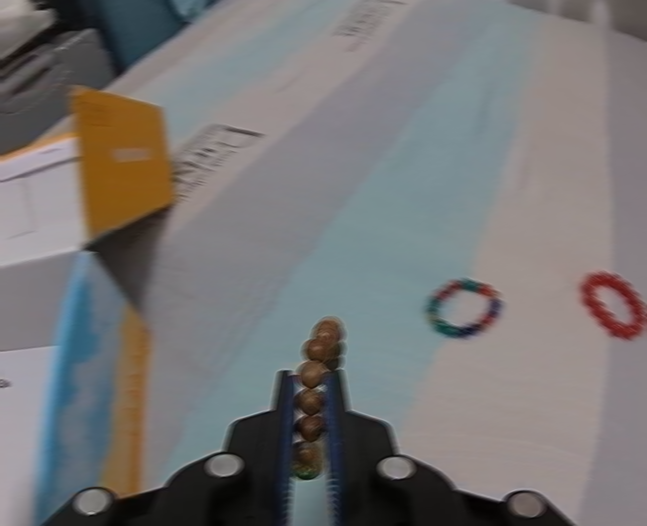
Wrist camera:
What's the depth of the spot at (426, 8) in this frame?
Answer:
84.2 cm.
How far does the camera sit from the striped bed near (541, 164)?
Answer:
49.0 cm.
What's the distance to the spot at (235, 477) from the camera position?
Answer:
7.1 cm.
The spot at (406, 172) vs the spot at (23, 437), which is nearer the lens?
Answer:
The spot at (23, 437).
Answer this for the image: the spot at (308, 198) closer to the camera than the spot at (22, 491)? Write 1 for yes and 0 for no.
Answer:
0
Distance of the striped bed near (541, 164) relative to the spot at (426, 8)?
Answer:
58.9 cm.
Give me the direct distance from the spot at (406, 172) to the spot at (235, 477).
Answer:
46.5 cm.
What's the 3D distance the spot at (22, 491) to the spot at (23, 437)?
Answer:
5.6 cm.
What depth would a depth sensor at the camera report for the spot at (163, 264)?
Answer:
42.9 cm.
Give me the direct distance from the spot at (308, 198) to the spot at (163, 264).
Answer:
17.8 cm.
